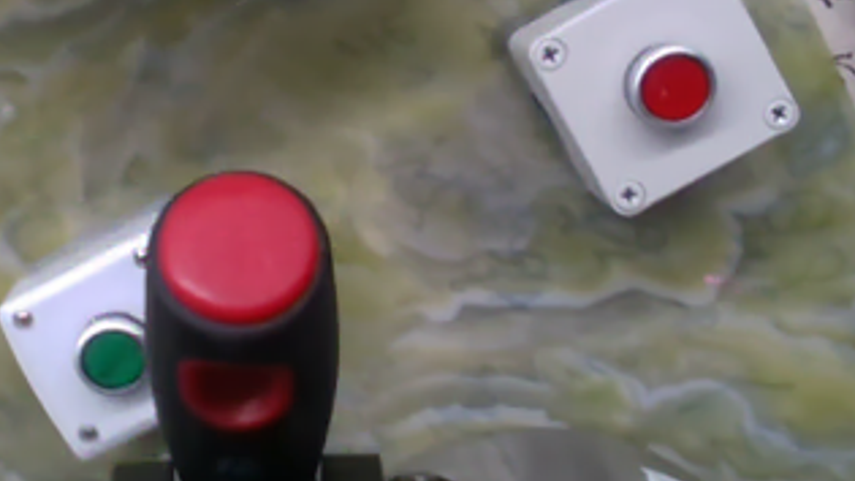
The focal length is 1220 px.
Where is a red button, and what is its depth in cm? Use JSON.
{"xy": [674, 93], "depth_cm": 42.9}
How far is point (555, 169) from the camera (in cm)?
53.0
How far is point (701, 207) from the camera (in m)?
0.531
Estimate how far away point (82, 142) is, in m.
0.531
